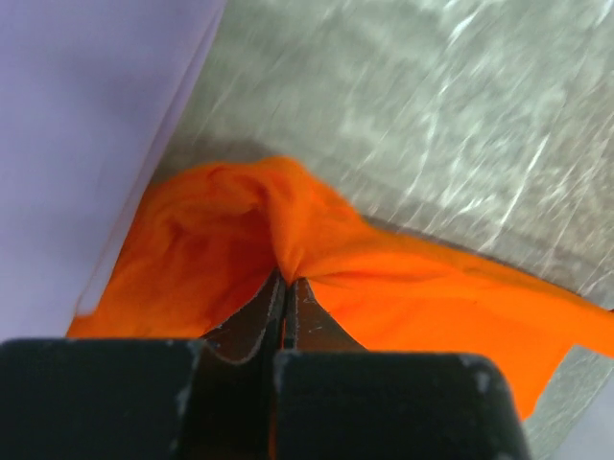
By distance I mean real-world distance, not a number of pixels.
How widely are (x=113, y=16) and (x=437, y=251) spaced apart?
24.8 centimetres

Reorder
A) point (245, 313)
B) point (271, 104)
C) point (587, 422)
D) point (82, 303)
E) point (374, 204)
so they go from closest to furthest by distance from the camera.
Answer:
point (245, 313), point (82, 303), point (271, 104), point (374, 204), point (587, 422)

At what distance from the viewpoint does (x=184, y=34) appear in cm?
11.0

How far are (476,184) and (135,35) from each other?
25.4 cm

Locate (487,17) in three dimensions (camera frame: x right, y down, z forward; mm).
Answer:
(110, -130, 224)

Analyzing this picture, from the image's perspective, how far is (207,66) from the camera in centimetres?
16.5

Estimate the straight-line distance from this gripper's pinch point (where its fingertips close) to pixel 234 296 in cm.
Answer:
6.6

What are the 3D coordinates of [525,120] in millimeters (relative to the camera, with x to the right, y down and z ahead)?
(166, -85, 280)

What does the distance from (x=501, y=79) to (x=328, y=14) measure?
5.51 inches

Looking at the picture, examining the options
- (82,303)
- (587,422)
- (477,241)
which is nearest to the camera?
(82,303)

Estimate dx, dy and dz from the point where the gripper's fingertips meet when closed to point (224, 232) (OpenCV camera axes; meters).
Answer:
(-0.035, -0.018, 0.040)

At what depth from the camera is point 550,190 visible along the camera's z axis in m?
0.34

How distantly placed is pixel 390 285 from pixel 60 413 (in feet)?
0.77

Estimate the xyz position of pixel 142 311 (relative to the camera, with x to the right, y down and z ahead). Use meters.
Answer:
(-0.082, 0.040, 0.187)

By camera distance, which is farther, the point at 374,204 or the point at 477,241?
the point at 477,241

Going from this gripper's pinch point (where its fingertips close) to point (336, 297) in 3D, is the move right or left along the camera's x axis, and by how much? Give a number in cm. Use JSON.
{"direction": "right", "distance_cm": 2.7}

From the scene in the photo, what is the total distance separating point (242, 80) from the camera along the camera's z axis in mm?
174

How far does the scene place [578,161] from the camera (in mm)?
339

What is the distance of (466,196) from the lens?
28.6cm

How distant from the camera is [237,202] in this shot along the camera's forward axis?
0.587 feet

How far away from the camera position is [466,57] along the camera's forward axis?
230 millimetres

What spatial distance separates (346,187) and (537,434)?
0.69 metres

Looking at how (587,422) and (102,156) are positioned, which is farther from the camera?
(587,422)

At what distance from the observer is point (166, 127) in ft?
0.42

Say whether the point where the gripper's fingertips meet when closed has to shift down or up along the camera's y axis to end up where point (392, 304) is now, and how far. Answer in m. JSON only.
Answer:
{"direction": "down", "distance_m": 0.037}

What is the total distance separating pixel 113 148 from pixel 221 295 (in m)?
0.10

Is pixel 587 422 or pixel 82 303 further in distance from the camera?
pixel 587 422
